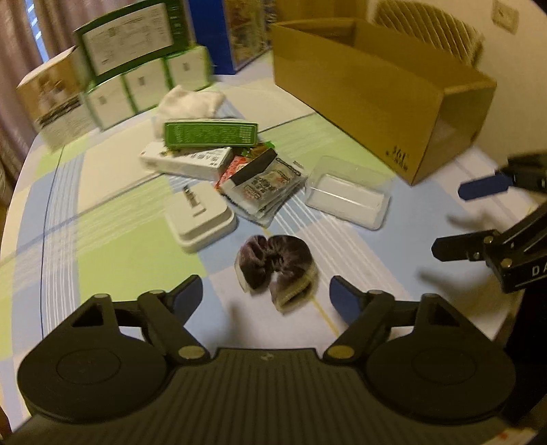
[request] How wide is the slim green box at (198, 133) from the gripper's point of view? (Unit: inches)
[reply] 1.3 inches
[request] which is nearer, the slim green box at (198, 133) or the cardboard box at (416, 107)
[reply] the cardboard box
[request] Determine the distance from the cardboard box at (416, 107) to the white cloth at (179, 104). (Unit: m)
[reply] 0.300 meters
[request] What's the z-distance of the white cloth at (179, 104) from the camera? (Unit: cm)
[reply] 32.0 centimeters
